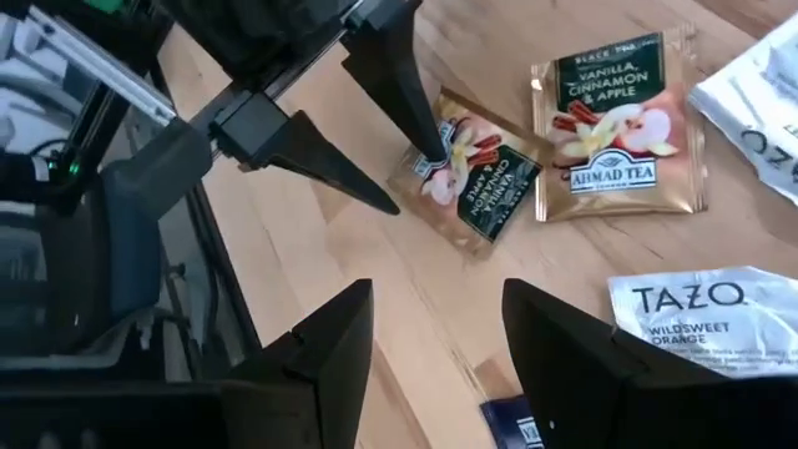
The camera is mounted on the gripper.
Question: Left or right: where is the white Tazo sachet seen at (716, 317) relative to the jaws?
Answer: Right

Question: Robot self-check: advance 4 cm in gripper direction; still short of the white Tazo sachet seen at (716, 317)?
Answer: No

